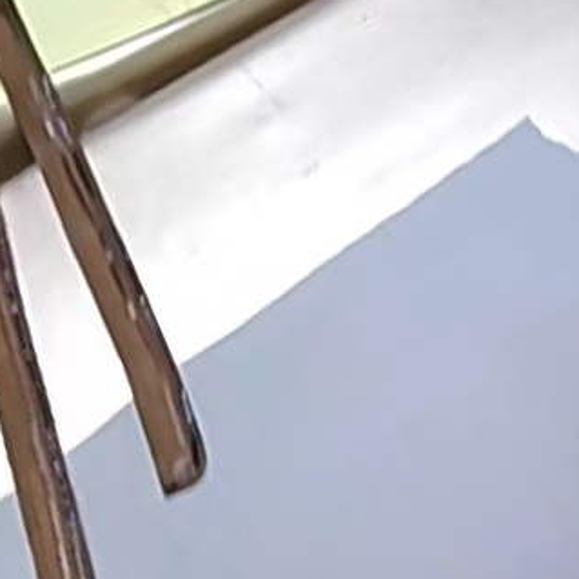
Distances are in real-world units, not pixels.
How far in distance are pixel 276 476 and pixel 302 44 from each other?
17.6cm

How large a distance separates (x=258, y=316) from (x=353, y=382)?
42mm

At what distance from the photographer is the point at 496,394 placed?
1.405 ft

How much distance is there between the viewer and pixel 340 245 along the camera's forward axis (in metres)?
0.45

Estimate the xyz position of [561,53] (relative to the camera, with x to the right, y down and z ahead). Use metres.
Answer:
(0.112, -0.097, 0.486)

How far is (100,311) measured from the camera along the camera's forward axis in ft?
1.47

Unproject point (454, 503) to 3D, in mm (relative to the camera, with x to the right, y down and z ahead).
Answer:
(56, 72, 418)

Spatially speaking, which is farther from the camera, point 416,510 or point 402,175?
point 402,175

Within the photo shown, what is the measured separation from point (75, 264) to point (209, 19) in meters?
0.12

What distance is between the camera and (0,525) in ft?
1.36

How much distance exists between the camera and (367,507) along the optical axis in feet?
1.38

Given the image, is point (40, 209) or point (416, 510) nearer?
point (416, 510)

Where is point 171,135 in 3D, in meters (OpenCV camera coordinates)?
(-0.047, -0.061, 0.477)

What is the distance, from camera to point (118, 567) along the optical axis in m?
0.41

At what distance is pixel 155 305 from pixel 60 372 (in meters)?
0.04

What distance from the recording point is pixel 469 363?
433mm

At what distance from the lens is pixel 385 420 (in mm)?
430

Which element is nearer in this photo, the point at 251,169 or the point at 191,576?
the point at 191,576

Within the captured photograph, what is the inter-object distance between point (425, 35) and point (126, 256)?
0.15m

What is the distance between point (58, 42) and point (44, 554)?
0.654 ft

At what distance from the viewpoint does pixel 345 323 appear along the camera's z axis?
441 mm
